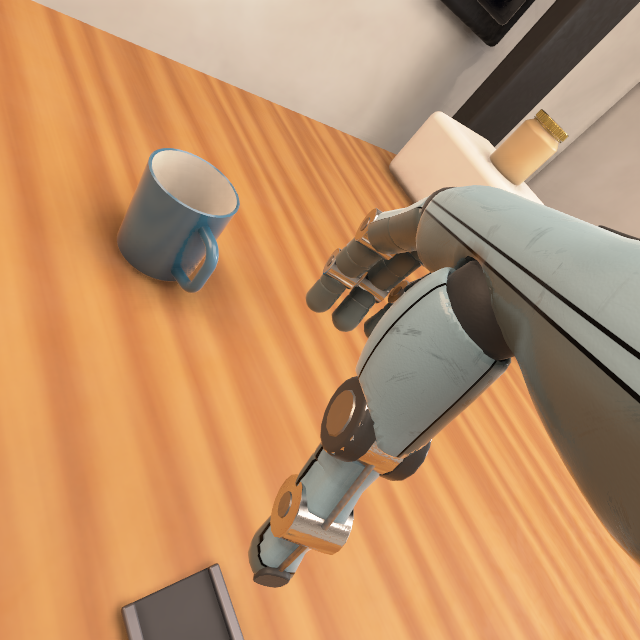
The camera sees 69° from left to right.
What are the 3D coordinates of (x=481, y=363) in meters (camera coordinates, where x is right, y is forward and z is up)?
(0.036, 0.104, -0.010)

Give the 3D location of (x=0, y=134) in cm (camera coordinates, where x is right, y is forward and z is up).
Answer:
(-30.3, 43.6, 17.6)

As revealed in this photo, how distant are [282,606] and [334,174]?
0.730 metres

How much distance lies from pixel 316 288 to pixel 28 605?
0.755ft

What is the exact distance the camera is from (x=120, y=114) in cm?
57.3

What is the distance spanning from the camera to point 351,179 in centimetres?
91.2

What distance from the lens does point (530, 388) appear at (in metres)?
0.079

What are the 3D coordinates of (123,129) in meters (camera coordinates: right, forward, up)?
(-0.238, 0.558, 0.231)

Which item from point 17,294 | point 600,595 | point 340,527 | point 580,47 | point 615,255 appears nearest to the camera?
point 615,255

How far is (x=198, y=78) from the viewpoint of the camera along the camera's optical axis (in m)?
0.771

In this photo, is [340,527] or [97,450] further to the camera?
[97,450]

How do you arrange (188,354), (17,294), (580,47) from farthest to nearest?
1. (580,47)
2. (188,354)
3. (17,294)

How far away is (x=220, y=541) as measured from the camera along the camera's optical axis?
12.98 inches

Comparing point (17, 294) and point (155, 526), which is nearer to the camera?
point (155, 526)

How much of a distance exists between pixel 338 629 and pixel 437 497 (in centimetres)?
19.5

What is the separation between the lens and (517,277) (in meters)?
0.089

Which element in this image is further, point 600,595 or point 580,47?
point 580,47

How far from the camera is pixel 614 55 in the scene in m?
2.236

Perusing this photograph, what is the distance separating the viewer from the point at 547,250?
0.284 ft

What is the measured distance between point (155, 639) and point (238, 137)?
0.662 metres

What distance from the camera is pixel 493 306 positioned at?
97 millimetres

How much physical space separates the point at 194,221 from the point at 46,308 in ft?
0.439

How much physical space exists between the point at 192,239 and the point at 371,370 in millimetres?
330
